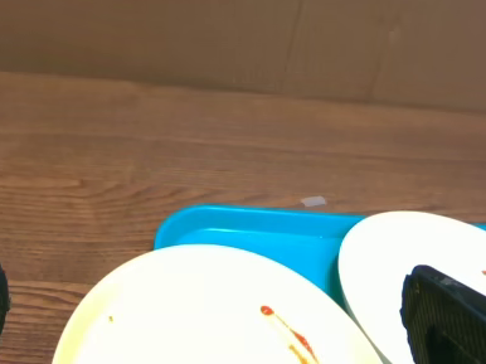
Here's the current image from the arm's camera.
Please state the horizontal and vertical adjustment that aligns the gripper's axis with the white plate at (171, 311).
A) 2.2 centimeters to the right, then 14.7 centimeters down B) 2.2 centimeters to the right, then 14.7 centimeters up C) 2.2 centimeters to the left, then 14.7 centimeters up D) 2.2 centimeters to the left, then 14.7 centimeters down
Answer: D) 2.2 centimeters to the left, then 14.7 centimeters down
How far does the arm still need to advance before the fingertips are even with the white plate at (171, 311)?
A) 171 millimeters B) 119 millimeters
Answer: B) 119 millimeters
